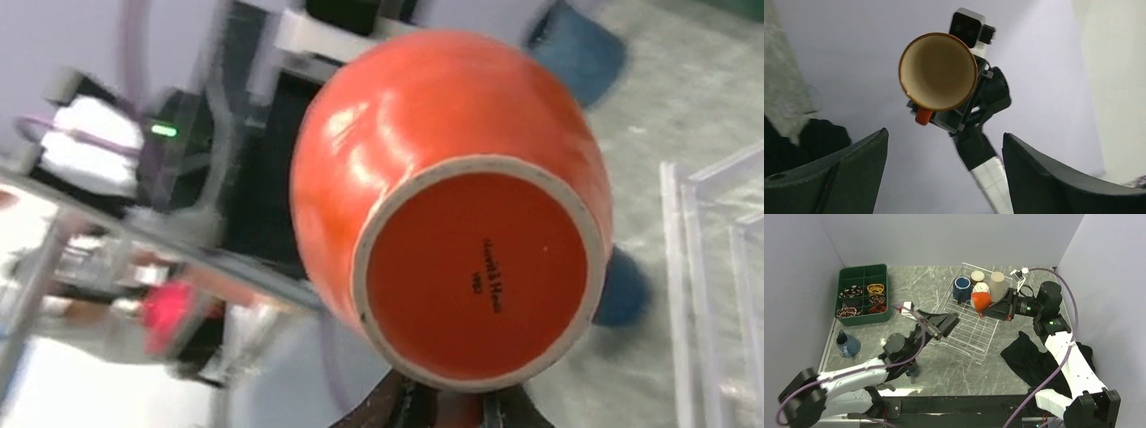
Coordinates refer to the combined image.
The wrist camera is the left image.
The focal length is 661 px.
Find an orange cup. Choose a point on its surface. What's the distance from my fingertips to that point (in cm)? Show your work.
Where the fingertips would meet: pixel (455, 365), depth ≈ 14.9 cm
Orange cup: pixel (450, 203), depth ≈ 9.4 cm
Ahead = object depth − fingertip depth = 9.4 − 14.9 = -5.5 cm
Right of the fingertips ≈ 0.1 cm
Down from the fingertips ≈ -3.0 cm
Total distance = √(ahead² + right² + down²) = √((-5.5)² + 0.1² + (-3.0)²) = 6.3 cm
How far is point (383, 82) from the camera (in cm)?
10.9
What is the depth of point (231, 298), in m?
1.21
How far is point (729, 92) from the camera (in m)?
0.55
